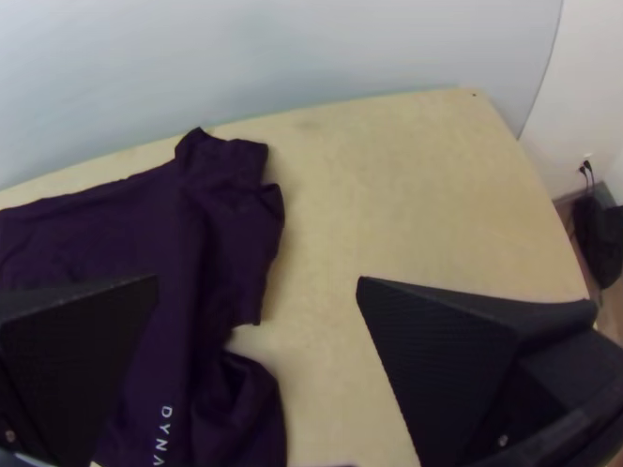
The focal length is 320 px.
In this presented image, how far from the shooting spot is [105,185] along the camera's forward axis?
0.432 m

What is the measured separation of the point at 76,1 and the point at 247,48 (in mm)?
271

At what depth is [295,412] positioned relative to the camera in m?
0.277

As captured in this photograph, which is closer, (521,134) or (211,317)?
(211,317)

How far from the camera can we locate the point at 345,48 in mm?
441

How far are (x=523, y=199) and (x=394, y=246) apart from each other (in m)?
0.198

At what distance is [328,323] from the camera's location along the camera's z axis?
31.8 centimetres

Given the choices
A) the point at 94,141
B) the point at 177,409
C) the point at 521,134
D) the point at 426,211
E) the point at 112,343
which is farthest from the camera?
the point at 521,134

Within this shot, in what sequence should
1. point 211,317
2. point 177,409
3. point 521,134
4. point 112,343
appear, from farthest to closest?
point 521,134, point 211,317, point 177,409, point 112,343

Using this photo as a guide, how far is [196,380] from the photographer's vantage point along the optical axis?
0.270 m

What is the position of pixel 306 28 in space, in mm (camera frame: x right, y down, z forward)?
(2, -297, 402)

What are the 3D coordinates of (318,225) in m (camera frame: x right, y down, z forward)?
(0.008, -0.009, 0.372)

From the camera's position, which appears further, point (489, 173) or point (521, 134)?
point (521, 134)

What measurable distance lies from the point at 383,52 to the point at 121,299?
1.716 feet

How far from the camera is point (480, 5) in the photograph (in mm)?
390

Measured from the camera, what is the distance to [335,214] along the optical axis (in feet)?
1.235

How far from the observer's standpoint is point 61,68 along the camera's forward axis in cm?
34.1

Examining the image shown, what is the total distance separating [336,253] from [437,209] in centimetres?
13.4

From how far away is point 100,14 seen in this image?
296 mm

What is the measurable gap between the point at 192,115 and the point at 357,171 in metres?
0.295

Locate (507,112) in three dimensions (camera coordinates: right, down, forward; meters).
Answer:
(0.482, -0.268, 0.631)

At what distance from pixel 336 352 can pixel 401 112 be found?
0.346 m

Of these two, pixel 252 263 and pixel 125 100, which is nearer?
pixel 252 263
